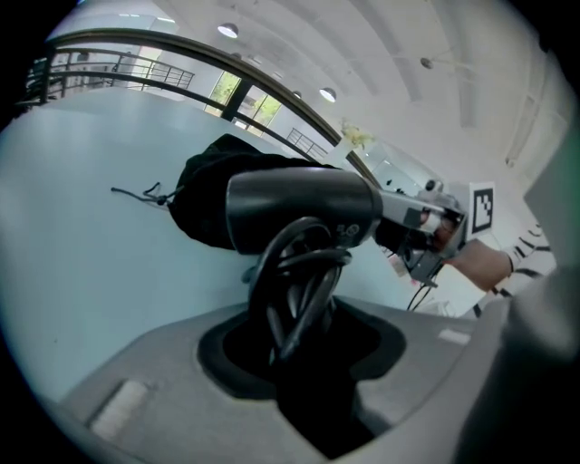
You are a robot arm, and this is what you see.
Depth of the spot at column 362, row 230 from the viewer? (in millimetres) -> 109 mm
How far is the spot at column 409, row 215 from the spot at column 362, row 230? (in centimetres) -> 7.6 cm
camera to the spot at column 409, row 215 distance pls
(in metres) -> 0.129 m
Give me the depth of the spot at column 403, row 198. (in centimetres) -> 12.7 cm
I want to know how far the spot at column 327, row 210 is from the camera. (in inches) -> 4.0 in
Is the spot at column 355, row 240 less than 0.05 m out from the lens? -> No
